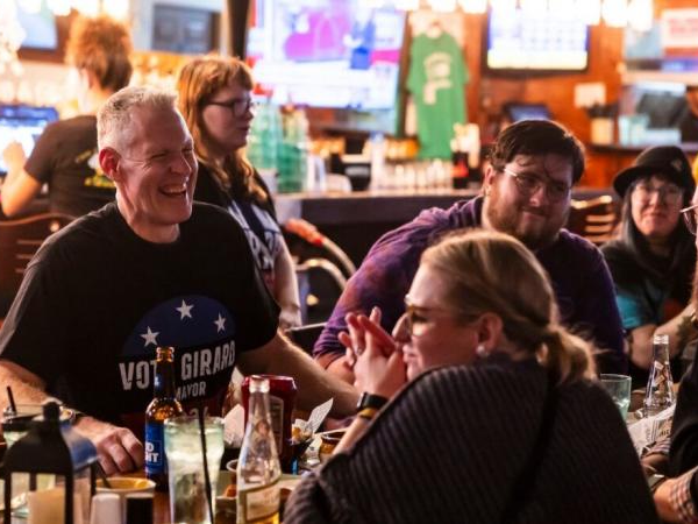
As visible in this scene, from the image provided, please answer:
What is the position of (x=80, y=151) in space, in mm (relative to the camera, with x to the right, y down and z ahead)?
(-1111, -455, 5442)

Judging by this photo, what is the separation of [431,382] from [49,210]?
4344mm

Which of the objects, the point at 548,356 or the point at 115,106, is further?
the point at 115,106

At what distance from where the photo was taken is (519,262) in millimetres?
2114

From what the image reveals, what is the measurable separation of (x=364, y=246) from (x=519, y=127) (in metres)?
4.29

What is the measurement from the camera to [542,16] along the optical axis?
11.6m

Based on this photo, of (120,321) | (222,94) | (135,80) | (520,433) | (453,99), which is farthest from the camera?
(453,99)

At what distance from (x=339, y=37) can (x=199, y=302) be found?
278 inches

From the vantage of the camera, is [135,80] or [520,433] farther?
[135,80]

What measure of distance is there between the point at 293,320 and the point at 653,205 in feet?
4.60

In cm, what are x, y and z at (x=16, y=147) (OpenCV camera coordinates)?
(-151, -52, 599)

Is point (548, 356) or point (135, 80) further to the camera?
point (135, 80)

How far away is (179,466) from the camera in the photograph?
2.23 metres

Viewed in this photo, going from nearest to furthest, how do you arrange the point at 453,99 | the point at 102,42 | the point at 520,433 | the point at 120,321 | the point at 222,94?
the point at 520,433
the point at 120,321
the point at 222,94
the point at 102,42
the point at 453,99

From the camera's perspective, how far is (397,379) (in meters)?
2.24

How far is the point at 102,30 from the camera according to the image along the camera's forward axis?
5634 millimetres

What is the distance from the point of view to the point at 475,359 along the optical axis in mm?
2108

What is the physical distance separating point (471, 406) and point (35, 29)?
27.5 feet

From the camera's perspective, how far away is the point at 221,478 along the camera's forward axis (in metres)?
2.40

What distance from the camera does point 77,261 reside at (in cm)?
307

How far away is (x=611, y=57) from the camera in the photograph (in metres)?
12.1

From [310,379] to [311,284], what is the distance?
3.90m

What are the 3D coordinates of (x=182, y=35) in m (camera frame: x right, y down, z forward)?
(-1.35, -1.83, 10.62)
